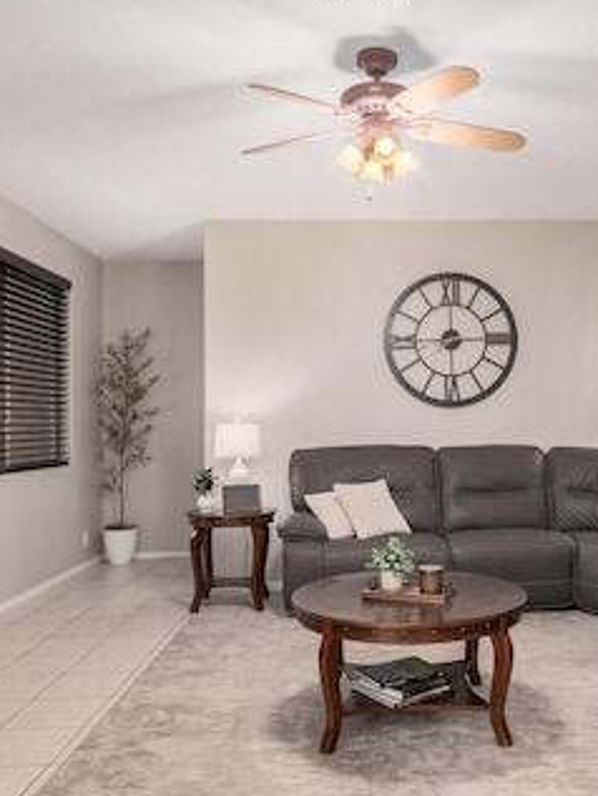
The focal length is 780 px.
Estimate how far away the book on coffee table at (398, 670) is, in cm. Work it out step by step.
Endpoints: (349, 678), (440, 667)
Real size: about 35.7 cm
Apparent size = sqrt((440 - 349)^2 + (678 - 667)^2) = 92 px
Distance from the camera = focal length * real size / apparent size = 780 * 35.7 / 92 = 302.7 cm
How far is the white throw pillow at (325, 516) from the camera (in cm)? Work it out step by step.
Endpoints: (317, 492), (343, 539)
Real size: about 33.8 cm
Apparent size = sqrt((343 - 317)^2 + (539 - 492)^2) = 54 px
Distance from the camera = focal length * real size / apparent size = 780 * 33.8 / 54 = 488.2 cm
